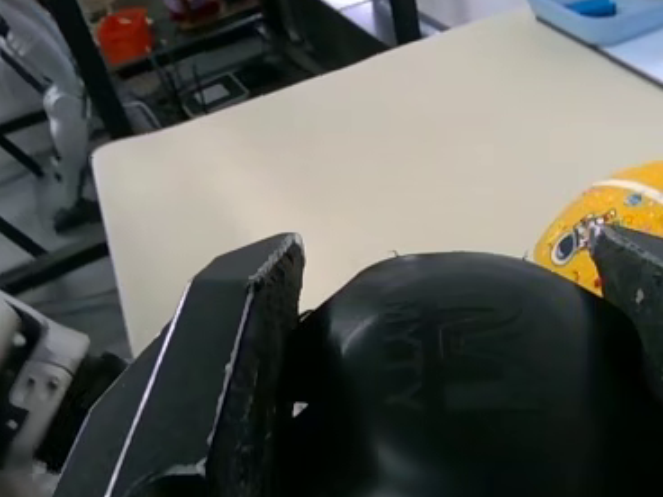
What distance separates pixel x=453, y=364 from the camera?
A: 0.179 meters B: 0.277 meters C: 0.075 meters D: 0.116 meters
C
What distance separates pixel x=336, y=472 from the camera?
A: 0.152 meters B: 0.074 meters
B
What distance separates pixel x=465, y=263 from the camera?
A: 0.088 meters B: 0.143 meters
A
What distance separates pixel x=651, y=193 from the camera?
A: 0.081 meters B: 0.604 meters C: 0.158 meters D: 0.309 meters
D
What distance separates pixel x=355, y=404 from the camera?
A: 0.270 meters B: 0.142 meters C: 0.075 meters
C
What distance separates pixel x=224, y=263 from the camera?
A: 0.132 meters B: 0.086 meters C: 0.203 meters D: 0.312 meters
B
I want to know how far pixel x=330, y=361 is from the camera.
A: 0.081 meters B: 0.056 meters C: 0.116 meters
A
